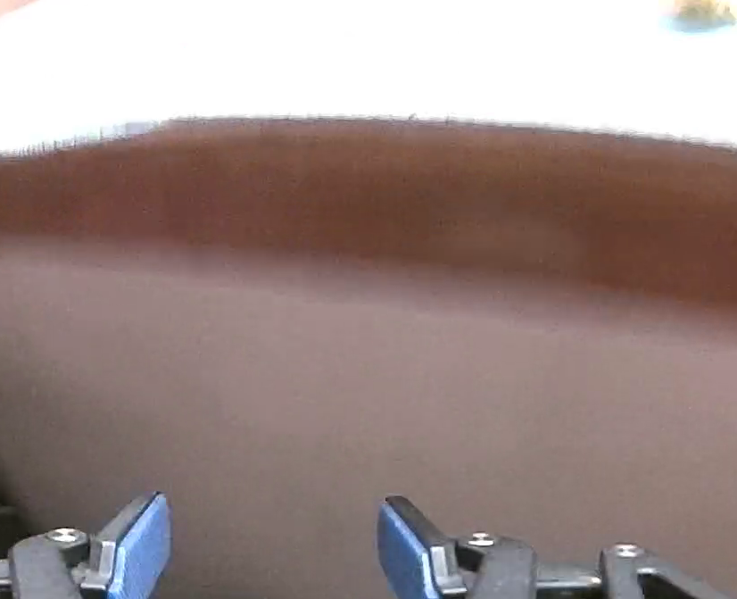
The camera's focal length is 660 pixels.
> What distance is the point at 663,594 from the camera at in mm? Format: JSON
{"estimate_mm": 78}
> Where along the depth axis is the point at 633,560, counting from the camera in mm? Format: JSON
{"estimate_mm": 85}
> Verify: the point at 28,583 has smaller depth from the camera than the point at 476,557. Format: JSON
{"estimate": true}
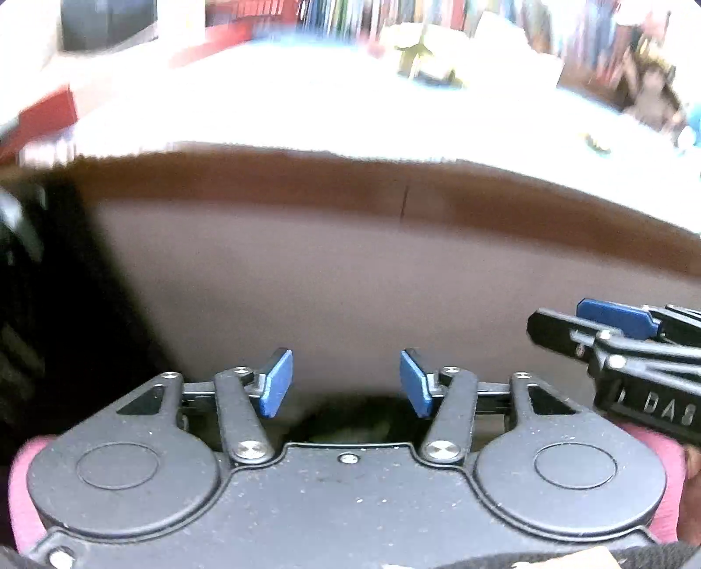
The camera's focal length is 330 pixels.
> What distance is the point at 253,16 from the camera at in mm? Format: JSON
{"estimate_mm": 527}
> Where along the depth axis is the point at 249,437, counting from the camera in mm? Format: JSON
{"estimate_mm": 61}
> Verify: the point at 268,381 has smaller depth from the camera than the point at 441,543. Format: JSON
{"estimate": false}
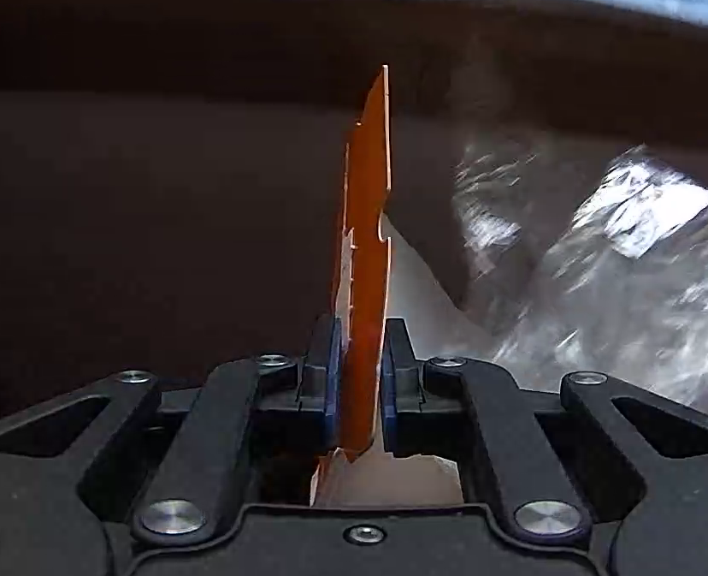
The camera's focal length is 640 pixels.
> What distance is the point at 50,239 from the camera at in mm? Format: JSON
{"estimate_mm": 379}
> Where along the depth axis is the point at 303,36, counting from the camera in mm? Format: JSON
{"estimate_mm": 259}
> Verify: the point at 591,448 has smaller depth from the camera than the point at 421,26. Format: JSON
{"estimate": true}
